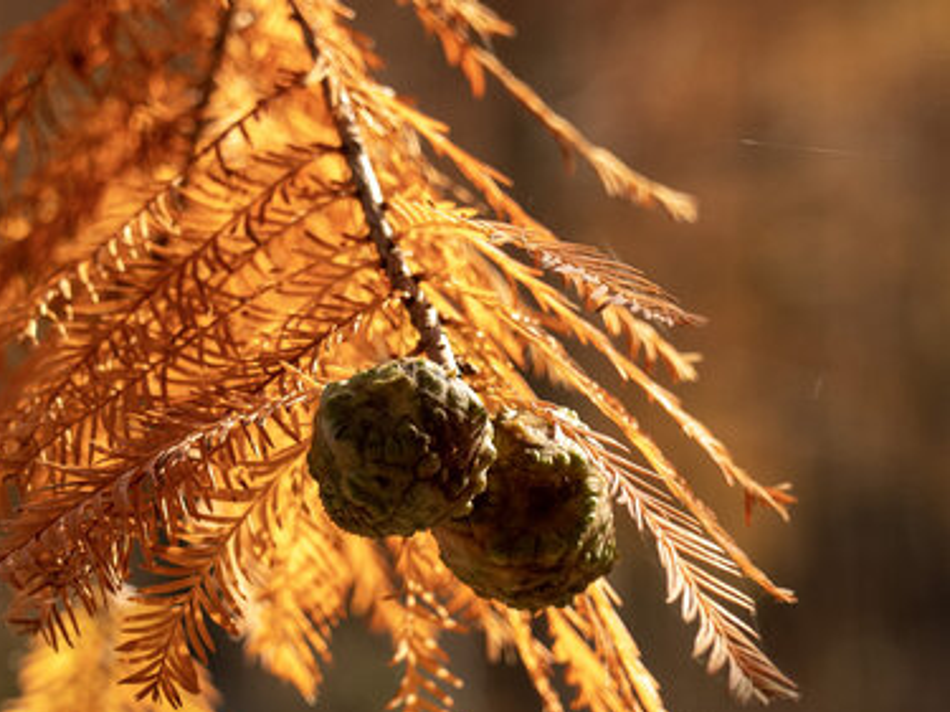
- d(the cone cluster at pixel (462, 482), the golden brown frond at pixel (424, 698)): 2.6 in.
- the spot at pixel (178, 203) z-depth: 10.3 in.
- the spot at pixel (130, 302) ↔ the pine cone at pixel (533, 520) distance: 2.9 in.
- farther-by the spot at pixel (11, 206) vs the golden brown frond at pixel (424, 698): 2.5 in.
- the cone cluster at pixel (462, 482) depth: 7.9 in.
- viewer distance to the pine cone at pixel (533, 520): 8.3 in.
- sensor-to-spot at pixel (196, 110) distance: 12.1 in.
